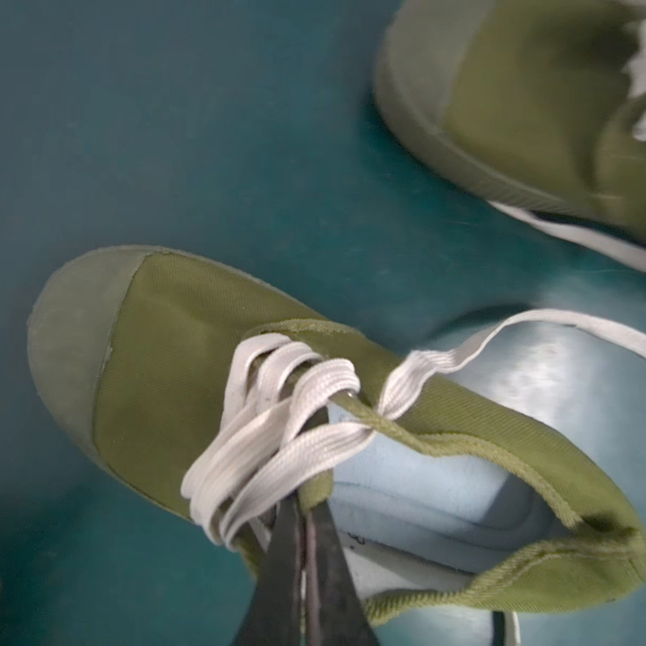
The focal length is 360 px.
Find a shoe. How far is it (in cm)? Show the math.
Pixel: (481, 517)
Endpoints: (43, 400), (619, 490)
Span in pixels = sqrt((619 - 43)^2 + (490 - 400)^2) = 583 px
True span: about 26.1 cm
Distance from the camera = focal length * true span / span in pixels = 360 * 26.1 / 583 = 16.1 cm
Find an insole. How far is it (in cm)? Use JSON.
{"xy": [449, 510], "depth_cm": 16.4}
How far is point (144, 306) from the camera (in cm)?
16.5
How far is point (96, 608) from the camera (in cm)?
17.3
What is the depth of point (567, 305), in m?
0.197
